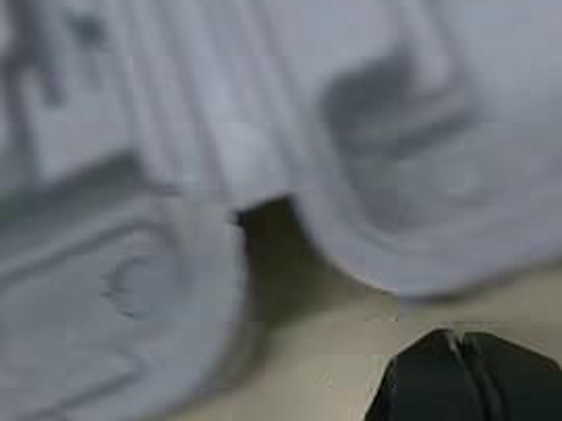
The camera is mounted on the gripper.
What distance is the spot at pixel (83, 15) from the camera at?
4.5 inches
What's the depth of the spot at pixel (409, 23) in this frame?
4.3 inches
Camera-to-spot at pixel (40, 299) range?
4.4 inches
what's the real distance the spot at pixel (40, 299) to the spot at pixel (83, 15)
1.5 inches
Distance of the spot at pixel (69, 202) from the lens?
4.5 inches
